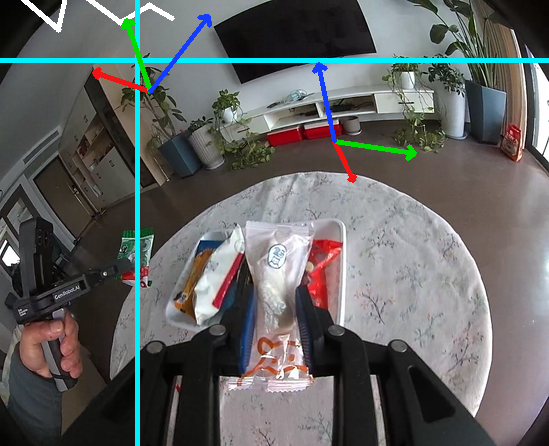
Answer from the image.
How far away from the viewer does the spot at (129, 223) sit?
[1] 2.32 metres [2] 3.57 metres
1
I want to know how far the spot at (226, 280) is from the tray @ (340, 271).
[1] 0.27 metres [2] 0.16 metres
2
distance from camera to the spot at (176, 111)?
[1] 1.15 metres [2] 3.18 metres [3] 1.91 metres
3
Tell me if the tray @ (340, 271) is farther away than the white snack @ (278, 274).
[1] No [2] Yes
2
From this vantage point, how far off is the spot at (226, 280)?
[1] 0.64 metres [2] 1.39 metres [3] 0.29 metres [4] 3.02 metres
3
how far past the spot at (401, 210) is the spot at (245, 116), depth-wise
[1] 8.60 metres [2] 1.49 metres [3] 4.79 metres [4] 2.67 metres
2
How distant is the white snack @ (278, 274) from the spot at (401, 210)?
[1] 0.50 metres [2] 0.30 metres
2
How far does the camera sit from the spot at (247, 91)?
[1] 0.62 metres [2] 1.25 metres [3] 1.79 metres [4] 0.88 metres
3
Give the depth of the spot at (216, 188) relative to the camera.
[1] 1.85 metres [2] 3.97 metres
1
